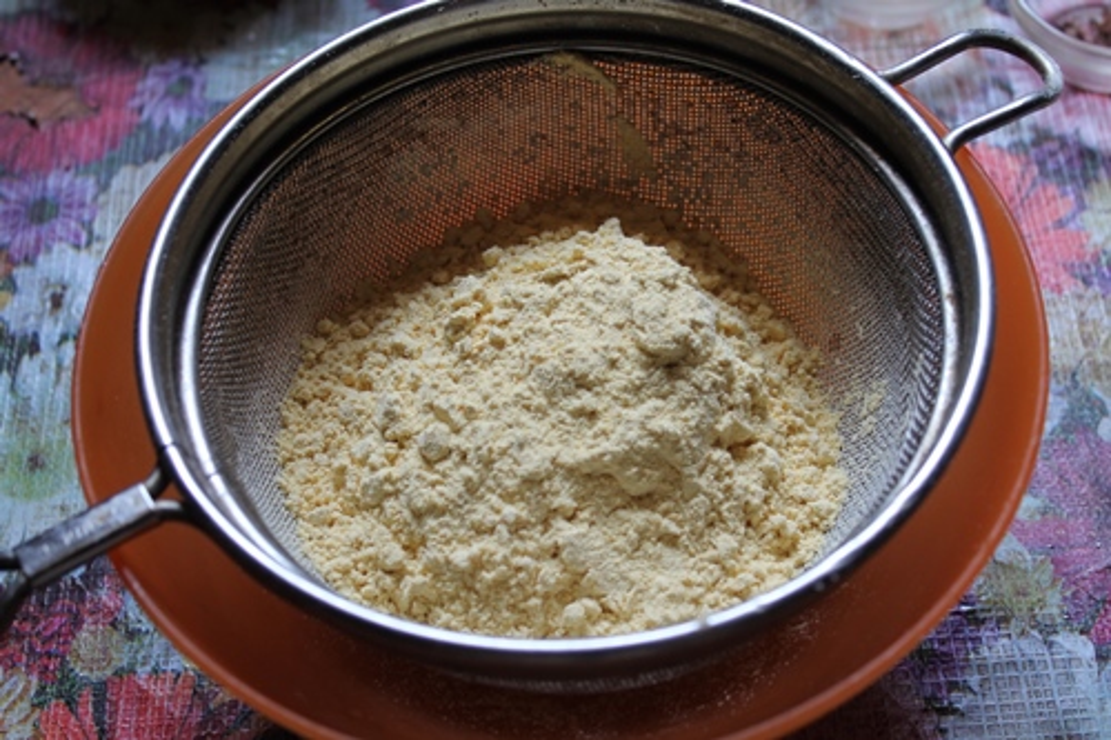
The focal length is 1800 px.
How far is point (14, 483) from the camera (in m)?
0.49
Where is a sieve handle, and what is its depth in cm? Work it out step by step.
Location: (998, 45)
Endpoints: (881, 72), (1063, 85)
Span in the image = sqrt((1063 - 881)^2 + (85 - 72)^2) = 182 px
Actual span ≈ 4.6 cm
Depth = focal length * actual span / span in the image = 1800 * 4.6 / 182 = 45.5 cm
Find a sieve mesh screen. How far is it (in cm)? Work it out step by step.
Location: (554, 154)
Endpoints: (234, 234), (927, 234)
Span in the image = 927 - 234 = 693 px
Actual span ≈ 18.6 cm
Depth = focal length * actual span / span in the image = 1800 * 18.6 / 693 = 48.3 cm
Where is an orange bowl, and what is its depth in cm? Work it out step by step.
Location: (447, 705)
Endpoints: (114, 558), (987, 558)
Span in the image = 987 - 114 = 873 px
Actual span ≈ 20.1 cm
Depth = focal length * actual span / span in the image = 1800 * 20.1 / 873 = 41.4 cm
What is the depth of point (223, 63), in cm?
57.6
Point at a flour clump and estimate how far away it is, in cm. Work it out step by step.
Location: (558, 436)
Endpoints: (278, 445), (834, 432)
Span in the image = sqrt((834 - 278)^2 + (445 - 432)^2) = 556 px
Actual span ≈ 13.4 cm
Depth = focal length * actual span / span in the image = 1800 * 13.4 / 556 = 43.4 cm
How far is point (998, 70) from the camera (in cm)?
56.7
